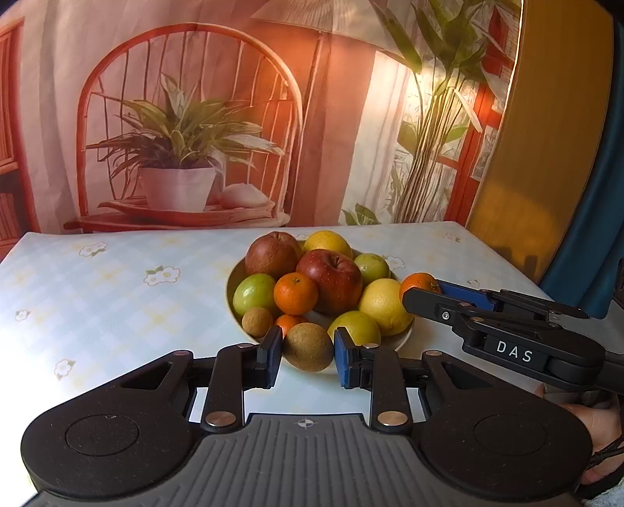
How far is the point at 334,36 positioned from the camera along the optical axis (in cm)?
37.7

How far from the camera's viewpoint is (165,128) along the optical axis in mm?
401

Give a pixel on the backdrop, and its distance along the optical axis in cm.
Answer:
(194, 117), 40.5 cm

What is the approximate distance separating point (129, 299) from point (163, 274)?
0.185ft

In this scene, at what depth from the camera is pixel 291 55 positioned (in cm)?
38.4

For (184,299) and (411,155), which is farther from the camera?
(411,155)

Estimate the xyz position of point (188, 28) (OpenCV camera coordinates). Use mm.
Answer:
(-180, -358, 309)

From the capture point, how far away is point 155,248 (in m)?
0.362

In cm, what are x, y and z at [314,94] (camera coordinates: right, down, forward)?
(1.5, -28.7, 43.7)

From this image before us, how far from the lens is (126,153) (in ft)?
1.326

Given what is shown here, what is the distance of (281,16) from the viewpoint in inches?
13.28

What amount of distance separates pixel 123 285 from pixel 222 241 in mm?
153

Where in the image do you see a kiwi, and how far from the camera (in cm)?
[307,346], 13.5 cm

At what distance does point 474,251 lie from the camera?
1.606 feet

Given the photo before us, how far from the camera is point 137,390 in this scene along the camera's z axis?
0.064m

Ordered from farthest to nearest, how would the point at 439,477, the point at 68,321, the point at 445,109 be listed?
the point at 445,109, the point at 68,321, the point at 439,477

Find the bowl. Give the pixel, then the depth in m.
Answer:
(401, 340), 0.255 m

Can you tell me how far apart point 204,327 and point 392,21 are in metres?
0.567

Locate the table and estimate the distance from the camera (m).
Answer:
(117, 312), 0.258 m

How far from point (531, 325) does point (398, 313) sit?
0.441ft
